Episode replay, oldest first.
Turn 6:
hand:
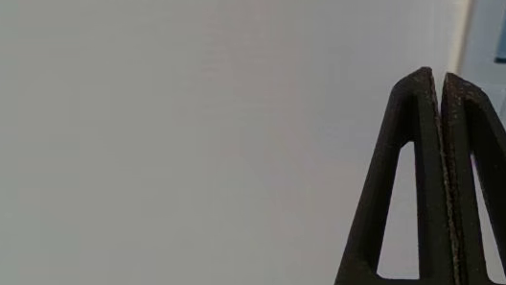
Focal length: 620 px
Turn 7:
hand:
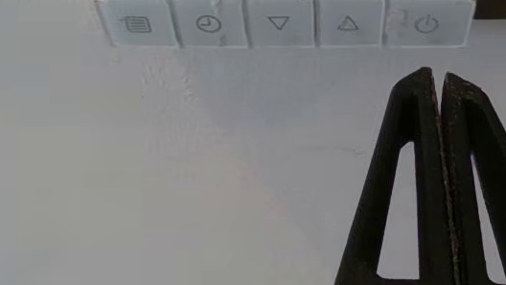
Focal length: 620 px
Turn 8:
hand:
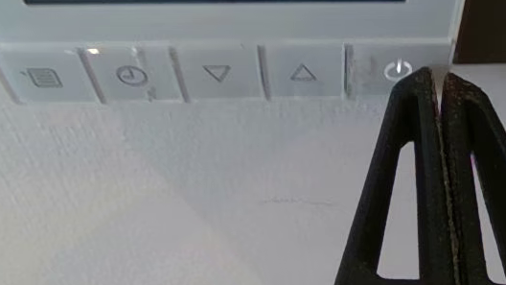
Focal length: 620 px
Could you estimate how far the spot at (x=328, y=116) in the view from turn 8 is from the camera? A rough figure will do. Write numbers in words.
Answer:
fifteen centimetres
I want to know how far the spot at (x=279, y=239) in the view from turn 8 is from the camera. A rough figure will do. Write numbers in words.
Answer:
nineteen centimetres
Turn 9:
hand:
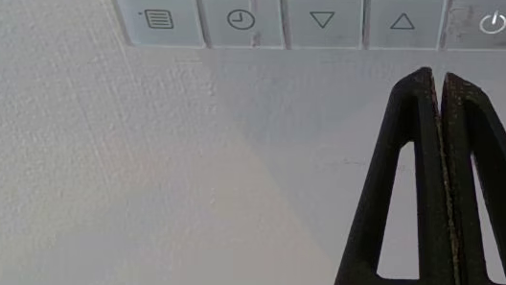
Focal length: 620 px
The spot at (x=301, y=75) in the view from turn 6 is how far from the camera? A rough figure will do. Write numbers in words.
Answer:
twenty centimetres
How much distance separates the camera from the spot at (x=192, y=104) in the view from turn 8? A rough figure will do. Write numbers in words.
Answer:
fifteen centimetres
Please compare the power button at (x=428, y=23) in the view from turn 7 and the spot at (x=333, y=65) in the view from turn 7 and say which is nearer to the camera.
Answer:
the power button at (x=428, y=23) in the view from turn 7
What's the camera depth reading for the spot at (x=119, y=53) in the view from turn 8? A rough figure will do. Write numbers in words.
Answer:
eleven centimetres
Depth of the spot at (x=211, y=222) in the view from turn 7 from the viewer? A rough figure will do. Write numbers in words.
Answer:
twenty-three centimetres
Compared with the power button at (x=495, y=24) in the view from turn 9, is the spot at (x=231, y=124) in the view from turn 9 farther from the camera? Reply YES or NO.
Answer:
YES
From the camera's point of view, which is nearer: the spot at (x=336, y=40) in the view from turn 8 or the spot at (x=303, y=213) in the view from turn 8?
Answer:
the spot at (x=336, y=40) in the view from turn 8
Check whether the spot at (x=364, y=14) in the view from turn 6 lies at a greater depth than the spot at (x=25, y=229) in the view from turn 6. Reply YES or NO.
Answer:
NO
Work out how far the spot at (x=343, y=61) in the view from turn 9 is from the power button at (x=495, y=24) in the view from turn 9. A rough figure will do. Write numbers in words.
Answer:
four centimetres
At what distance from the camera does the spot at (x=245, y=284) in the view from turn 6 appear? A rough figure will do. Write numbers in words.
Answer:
twenty-nine centimetres
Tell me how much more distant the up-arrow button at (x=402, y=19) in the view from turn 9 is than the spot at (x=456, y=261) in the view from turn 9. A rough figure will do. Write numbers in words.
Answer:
three centimetres
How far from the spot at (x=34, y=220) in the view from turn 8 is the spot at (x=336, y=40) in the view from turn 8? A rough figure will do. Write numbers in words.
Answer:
eleven centimetres
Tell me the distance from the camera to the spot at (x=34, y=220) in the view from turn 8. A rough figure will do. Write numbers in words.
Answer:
nineteen centimetres
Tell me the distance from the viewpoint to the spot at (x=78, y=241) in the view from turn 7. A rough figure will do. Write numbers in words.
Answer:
twenty-four centimetres
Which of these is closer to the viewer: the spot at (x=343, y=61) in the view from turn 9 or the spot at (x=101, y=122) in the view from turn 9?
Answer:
the spot at (x=343, y=61) in the view from turn 9
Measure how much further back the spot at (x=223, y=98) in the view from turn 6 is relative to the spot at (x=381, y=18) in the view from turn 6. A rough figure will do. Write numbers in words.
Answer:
three centimetres
